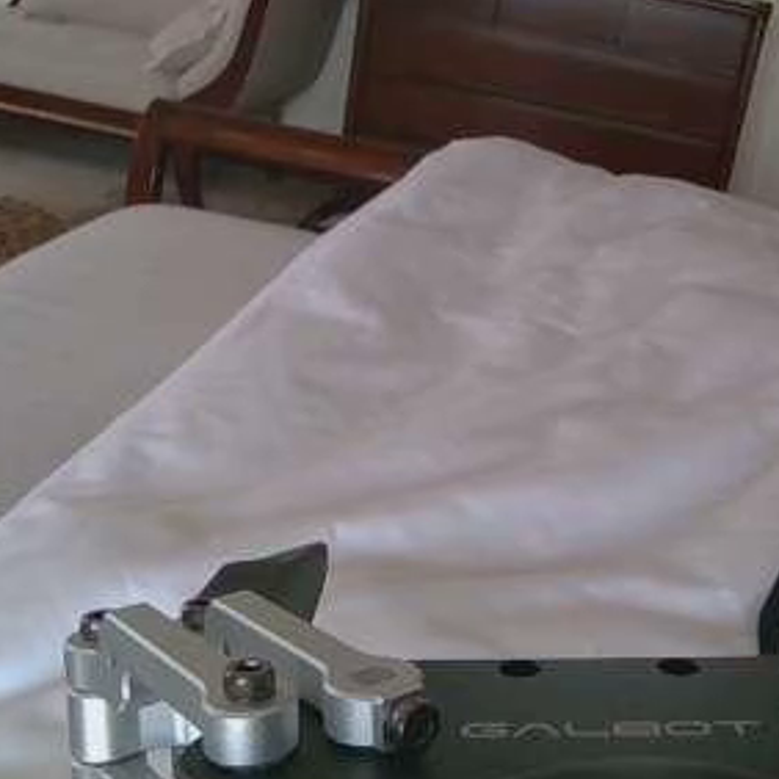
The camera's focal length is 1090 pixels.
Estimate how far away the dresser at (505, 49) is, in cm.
313.5
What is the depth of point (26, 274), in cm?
136.1
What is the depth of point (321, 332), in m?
0.853
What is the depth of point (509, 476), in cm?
69.2
